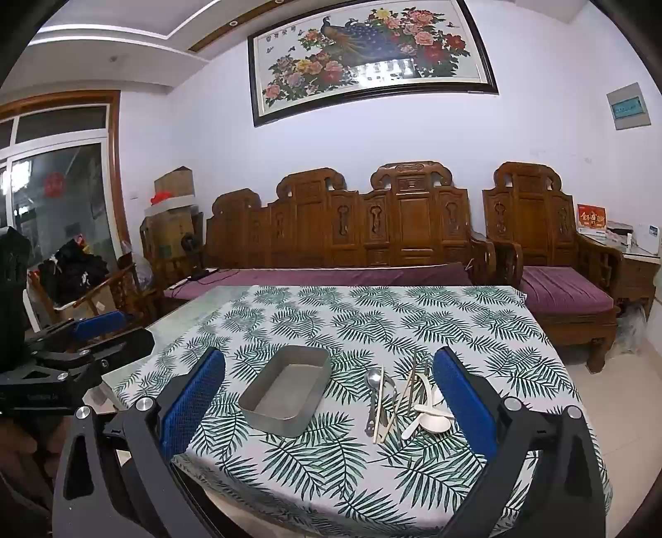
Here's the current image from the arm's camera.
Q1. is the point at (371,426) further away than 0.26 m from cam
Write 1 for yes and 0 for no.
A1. 1

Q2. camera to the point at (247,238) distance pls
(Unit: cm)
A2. It's about 195.9 cm away.

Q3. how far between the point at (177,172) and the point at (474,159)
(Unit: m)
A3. About 2.459 m apart.

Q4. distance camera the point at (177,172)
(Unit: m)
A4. The point at (177,172) sits about 1.947 m away.

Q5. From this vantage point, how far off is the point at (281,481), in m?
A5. It's about 0.289 m away.

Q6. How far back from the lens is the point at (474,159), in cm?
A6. 129.4 cm from the camera.

